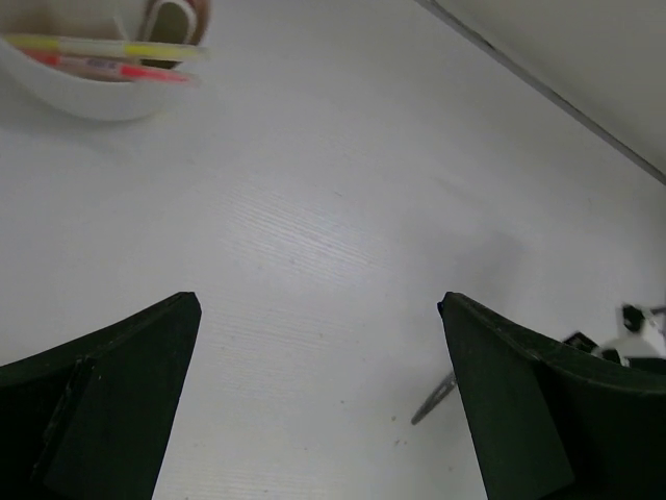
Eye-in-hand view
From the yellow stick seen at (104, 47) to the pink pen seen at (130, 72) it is two centimetres.
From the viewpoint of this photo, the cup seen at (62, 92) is twenty-seven centimetres away.
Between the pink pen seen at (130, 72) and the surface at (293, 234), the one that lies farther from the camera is the surface at (293, 234).
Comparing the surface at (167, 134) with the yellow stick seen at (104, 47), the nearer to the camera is the yellow stick seen at (104, 47).
